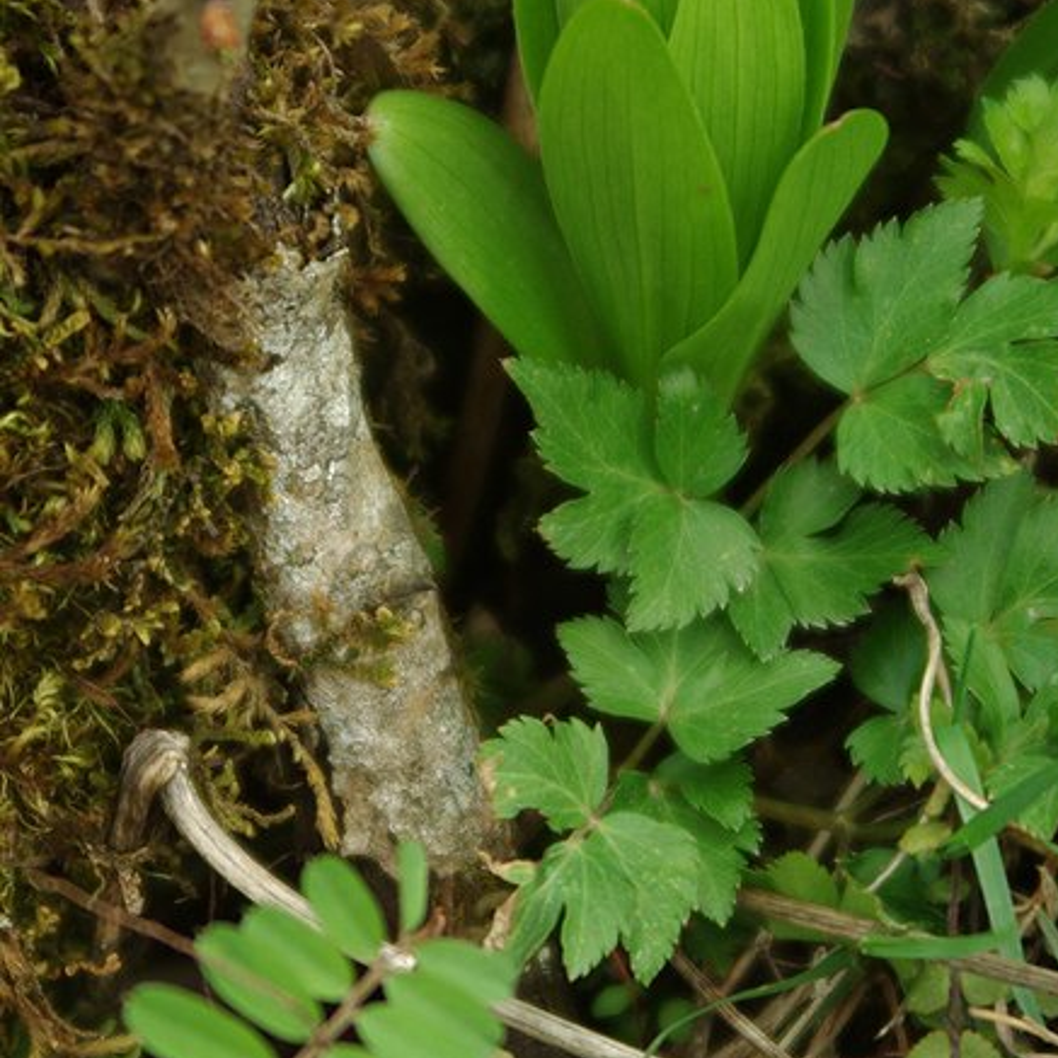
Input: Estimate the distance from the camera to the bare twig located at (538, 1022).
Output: 50.2 centimeters
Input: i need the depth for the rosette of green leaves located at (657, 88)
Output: 47.8 centimeters
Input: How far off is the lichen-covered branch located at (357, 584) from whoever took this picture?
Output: 52.9 centimeters
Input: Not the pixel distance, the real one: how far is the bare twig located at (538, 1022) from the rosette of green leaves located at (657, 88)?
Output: 17.7 centimeters
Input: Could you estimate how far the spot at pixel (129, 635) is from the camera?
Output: 50.8 centimeters
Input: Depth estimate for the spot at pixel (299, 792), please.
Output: 55.1 centimeters
